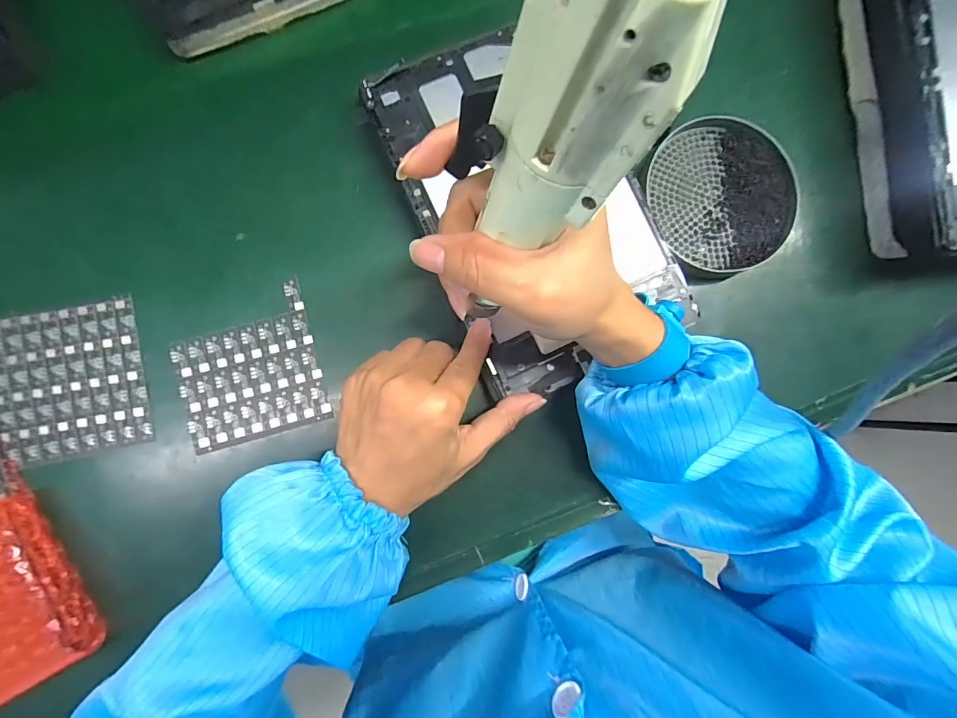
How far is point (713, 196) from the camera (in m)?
0.297
